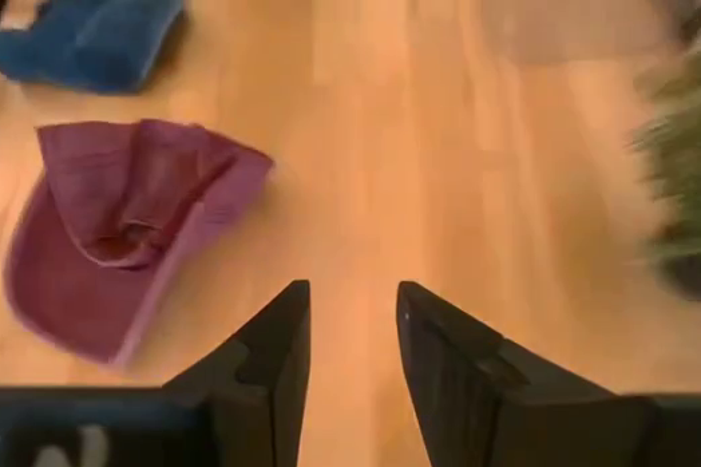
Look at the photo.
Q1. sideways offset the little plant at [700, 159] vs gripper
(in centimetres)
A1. Around 18.0 cm to the right.

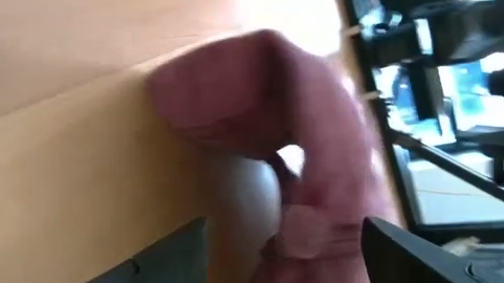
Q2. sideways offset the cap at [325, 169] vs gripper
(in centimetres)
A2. Around 2.4 cm to the right.

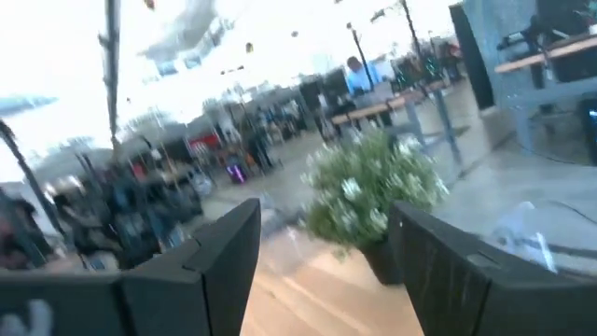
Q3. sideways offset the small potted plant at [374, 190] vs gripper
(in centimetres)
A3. Around 8.3 cm to the right.

